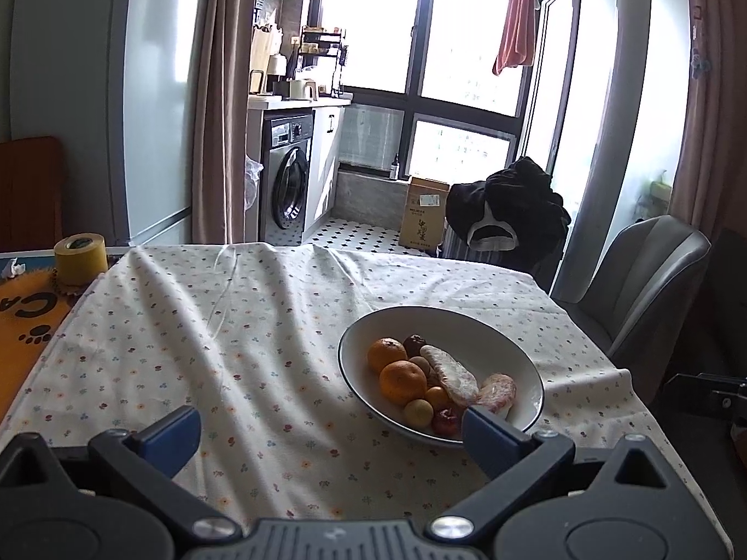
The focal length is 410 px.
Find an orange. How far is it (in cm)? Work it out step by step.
Location: (402, 380)
Opposite edges: (381, 392), (423, 372)
Size in pixels = sqrt((423 - 381)^2 + (392 - 372)^2) = 47 px
True size: about 4.1 cm
Distance = focal length * true size / size in pixels = 410 * 4.1 / 47 = 35.8 cm
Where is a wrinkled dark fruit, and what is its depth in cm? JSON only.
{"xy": [414, 343], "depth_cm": 43.1}
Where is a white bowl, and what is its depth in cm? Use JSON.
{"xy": [478, 345], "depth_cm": 43.9}
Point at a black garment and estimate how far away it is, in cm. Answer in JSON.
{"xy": [515, 205], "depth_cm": 124.0}
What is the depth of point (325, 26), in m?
2.490
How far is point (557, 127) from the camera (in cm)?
169.1
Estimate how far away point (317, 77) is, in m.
2.559
